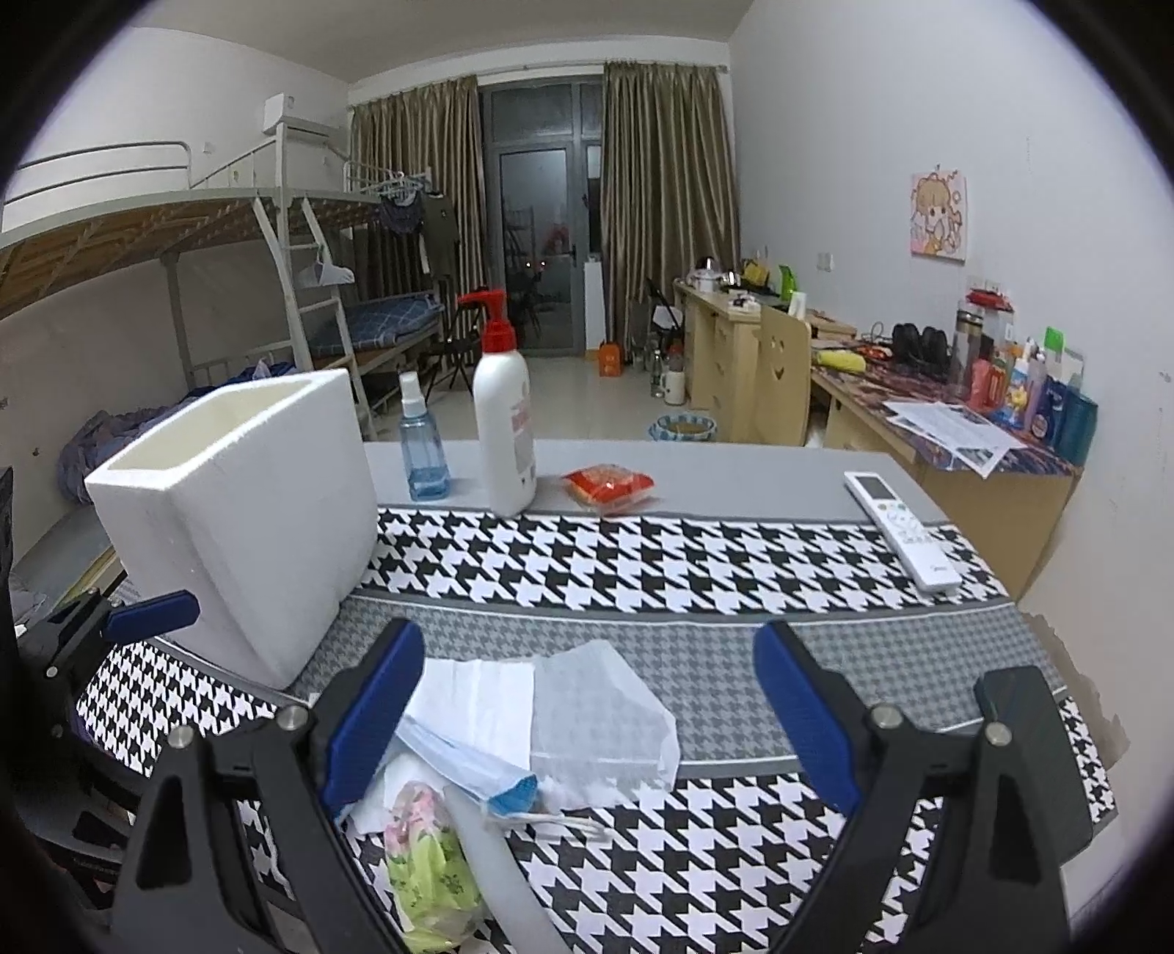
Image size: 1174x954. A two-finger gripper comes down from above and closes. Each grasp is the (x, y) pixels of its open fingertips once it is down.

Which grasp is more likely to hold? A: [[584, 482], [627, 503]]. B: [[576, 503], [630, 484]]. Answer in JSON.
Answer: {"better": "B", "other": "too_narrow"}

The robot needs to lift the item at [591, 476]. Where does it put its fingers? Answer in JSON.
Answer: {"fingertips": [[586, 511], [659, 495]]}

